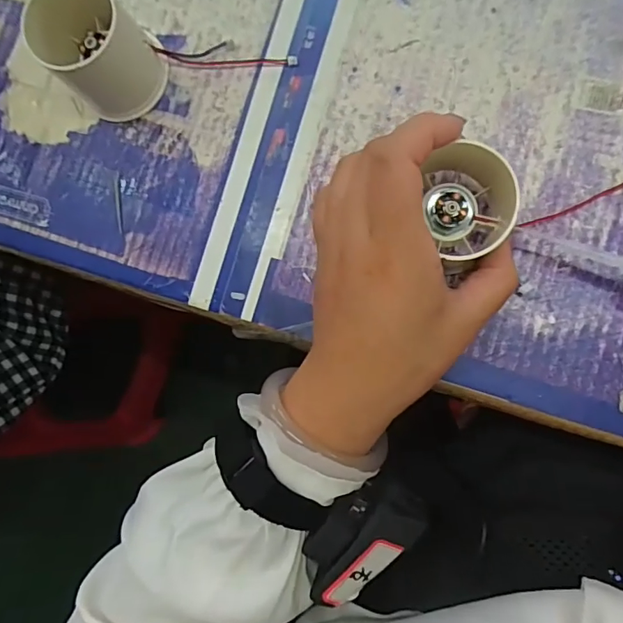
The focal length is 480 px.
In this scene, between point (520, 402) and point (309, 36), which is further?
point (309, 36)

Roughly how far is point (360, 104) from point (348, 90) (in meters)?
0.01

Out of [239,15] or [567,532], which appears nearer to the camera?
[567,532]

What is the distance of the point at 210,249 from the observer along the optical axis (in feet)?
0.90

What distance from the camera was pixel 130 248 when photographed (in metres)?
0.28

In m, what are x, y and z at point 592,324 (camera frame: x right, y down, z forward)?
(0.142, 0.006, 0.237)

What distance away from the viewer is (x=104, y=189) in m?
0.29

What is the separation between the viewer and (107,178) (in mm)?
287

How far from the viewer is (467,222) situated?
0.23m

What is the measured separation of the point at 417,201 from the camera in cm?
18.7

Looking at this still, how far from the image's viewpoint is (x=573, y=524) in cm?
24.2

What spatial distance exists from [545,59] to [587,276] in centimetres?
11.8

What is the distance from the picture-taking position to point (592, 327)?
237 millimetres

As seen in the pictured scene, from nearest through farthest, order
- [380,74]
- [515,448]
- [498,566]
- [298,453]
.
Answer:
[298,453], [498,566], [380,74], [515,448]

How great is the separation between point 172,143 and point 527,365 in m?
0.23

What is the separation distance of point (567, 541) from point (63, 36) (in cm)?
36.7

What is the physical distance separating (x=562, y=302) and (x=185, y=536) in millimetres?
223

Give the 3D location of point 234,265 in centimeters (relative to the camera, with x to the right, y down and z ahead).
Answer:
(-4.3, -2.6, 27.1)

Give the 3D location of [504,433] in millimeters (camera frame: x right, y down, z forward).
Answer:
(129, 81, 316)

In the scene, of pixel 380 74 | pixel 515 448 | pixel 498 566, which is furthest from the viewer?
pixel 515 448

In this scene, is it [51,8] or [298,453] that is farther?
[51,8]

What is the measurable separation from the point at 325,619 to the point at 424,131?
0.28 metres

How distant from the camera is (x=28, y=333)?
501mm
